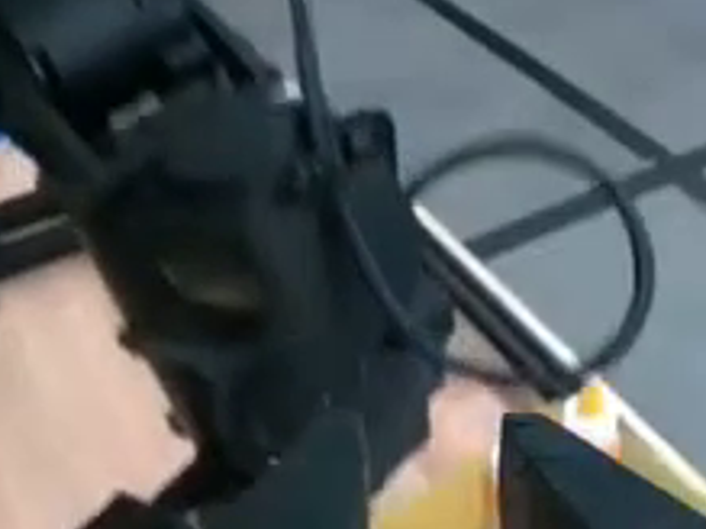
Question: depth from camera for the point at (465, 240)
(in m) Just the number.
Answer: 2.159

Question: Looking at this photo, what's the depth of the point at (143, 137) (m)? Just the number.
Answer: 0.335

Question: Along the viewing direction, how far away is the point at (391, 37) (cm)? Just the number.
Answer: 285.1

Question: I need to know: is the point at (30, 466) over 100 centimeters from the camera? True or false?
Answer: false

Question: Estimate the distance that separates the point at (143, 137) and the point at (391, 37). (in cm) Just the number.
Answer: 258.6

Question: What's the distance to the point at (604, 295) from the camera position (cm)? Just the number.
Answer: 201.4

